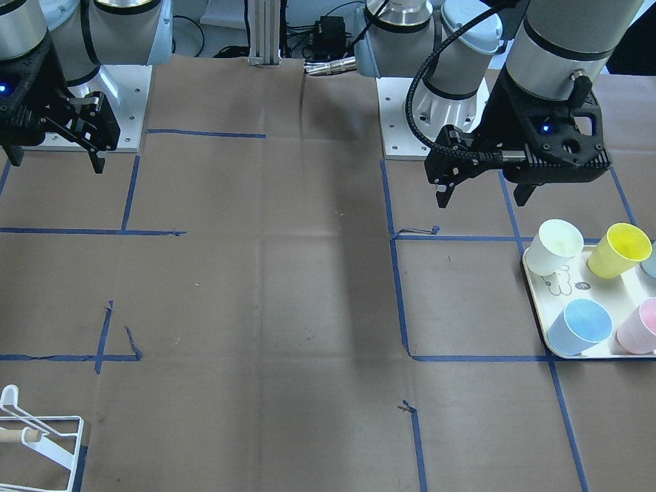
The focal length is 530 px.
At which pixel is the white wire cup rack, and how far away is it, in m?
(9, 478), 0.748 m
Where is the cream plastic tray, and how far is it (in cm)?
(618, 293), 94.2 cm
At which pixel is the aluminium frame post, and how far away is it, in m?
(264, 15), 1.090 m
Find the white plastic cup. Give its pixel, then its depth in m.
(555, 242), 0.943 m
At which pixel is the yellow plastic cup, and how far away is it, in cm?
(621, 246), 93.3 cm
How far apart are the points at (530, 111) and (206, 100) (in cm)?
82.7
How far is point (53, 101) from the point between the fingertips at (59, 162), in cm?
11.0
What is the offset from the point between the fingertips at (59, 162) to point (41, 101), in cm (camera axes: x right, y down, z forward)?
3.7, -3.1, -11.7
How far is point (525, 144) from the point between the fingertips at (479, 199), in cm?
12.7
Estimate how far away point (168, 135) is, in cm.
108.0
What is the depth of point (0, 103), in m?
0.438
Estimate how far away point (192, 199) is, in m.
1.002
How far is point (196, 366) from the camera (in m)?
0.840
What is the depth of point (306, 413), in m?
0.816
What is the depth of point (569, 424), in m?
0.827
